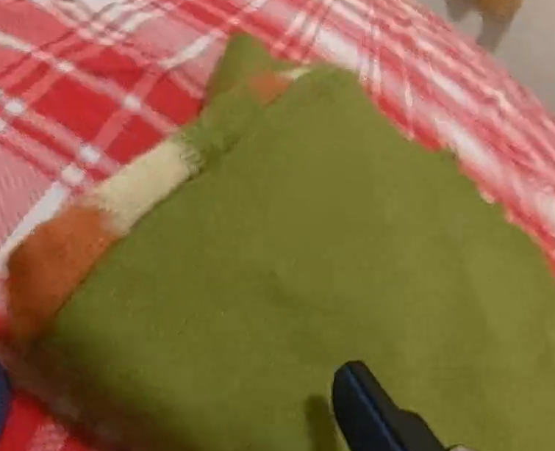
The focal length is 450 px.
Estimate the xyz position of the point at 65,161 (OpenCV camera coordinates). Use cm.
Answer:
(-7.3, -2.3, 14.4)

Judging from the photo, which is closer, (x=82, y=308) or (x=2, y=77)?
(x=82, y=308)

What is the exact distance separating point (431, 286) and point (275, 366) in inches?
3.55

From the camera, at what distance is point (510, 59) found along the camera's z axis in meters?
1.839

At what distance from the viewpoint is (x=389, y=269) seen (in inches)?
6.33

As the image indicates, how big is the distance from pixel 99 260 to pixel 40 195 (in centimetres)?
4.9

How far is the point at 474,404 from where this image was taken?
0.498 ft

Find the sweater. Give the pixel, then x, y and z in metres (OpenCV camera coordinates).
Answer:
(328, 294), at (0.016, 0.021, 0.136)

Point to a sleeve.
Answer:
(108,213)

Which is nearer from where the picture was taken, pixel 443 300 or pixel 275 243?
pixel 275 243

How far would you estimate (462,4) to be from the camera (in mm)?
1755

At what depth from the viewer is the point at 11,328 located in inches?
3.78

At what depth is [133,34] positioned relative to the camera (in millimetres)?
222

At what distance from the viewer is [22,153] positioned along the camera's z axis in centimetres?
13.6

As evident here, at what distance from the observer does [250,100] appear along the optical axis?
0.178 metres

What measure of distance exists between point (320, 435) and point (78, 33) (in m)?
0.209

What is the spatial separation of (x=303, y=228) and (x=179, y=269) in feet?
0.163

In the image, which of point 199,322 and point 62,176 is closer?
point 199,322

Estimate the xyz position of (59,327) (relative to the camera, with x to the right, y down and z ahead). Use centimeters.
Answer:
(-4.7, 2.2, 8.8)
